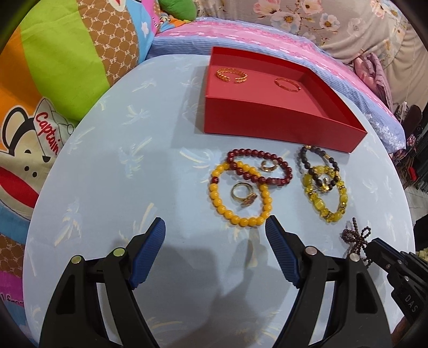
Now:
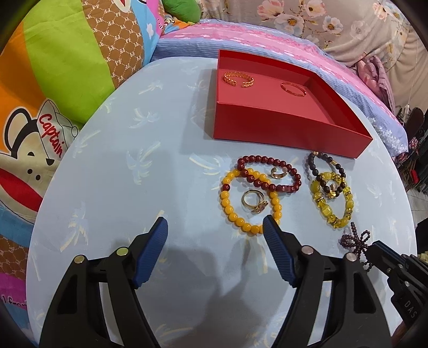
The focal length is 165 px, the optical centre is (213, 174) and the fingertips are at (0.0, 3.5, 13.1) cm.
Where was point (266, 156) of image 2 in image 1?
[256, 149]
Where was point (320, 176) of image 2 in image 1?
[312, 169]
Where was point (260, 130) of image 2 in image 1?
[251, 124]
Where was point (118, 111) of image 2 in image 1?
[112, 109]
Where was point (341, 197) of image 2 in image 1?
[334, 191]
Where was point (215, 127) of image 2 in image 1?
[205, 121]
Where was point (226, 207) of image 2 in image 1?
[214, 200]
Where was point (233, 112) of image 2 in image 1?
[225, 106]
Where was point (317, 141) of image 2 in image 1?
[310, 135]
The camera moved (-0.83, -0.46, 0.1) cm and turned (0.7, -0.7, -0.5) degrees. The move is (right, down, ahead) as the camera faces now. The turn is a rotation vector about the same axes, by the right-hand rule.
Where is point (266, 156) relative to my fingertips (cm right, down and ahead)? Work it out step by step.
In image 1: (256, 149)
Lens distortion: small
With the camera's turn undone = (256, 149) rotated by (-0.7, 0.7, 0.5) degrees = (258, 151)
Parallax in x = 258 - 266 = -8 px, too small to triangulate
Depth ~ 18.2 cm
Right of the camera ~ 6.0 cm
Down from the camera ~ -2.1 cm
Offset = (right, down, depth) - fingertips = (6.0, -2.1, 18.2) - (0.0, 3.5, 13.1) = (6.0, -5.6, 5.1) cm
Between the fingers? no
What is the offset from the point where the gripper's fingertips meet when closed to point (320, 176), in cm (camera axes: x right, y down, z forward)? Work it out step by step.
In image 1: (312, 169)
Lens distortion: too large to triangulate
Depth ~ 15.8 cm
Right of the camera ~ 11.9 cm
Down from the camera ~ 0.3 cm
Offset = (right, down, depth) - fingertips = (11.9, 0.3, 15.8) - (0.0, 3.5, 13.1) = (11.9, -3.2, 2.7) cm
Between the fingers? no
